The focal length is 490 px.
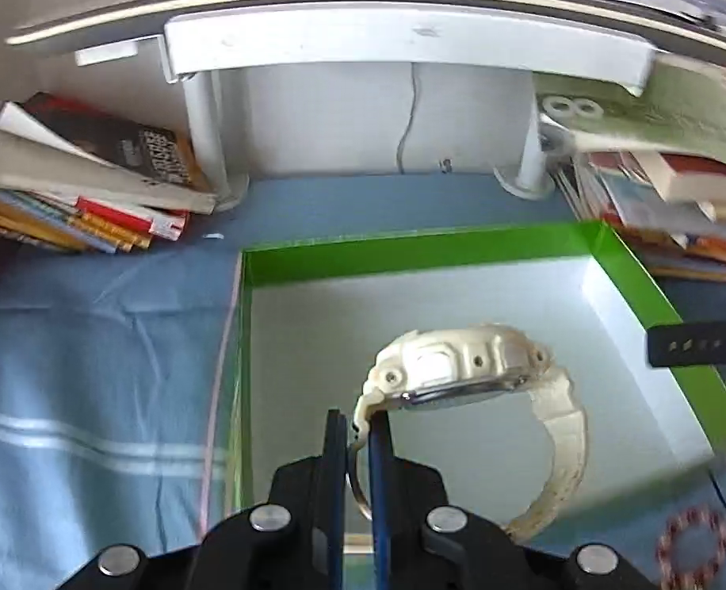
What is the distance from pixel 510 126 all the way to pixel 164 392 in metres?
0.476

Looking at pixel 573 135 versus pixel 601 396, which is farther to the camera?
pixel 601 396

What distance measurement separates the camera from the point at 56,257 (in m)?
0.413

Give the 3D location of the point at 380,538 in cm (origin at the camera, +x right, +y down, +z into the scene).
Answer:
(0.3, 4.4, 8.0)

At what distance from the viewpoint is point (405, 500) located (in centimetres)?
8.8

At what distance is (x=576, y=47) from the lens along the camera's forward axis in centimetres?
20.3

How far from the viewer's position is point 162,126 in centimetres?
49.6

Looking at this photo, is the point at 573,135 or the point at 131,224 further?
the point at 131,224

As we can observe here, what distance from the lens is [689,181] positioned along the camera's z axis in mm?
298

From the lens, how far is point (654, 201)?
34.7cm

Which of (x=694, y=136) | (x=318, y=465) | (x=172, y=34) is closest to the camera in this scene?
(x=318, y=465)

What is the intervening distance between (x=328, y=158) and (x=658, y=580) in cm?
52.2

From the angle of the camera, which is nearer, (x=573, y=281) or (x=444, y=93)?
(x=573, y=281)

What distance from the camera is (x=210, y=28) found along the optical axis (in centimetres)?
19.0

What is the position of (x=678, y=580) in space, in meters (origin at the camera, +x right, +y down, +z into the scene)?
(0.189, 0.168, 0.208)

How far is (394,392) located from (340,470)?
0.076 feet

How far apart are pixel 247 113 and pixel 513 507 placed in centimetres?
46.5

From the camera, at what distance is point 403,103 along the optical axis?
517 mm

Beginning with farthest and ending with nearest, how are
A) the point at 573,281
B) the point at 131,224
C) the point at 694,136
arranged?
the point at 131,224 > the point at 573,281 > the point at 694,136

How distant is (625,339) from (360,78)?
1.220 feet

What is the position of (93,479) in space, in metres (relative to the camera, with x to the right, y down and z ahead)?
(-0.171, 0.117, 0.261)

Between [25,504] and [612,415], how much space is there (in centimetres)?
40.4

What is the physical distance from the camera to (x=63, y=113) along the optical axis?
41.6cm
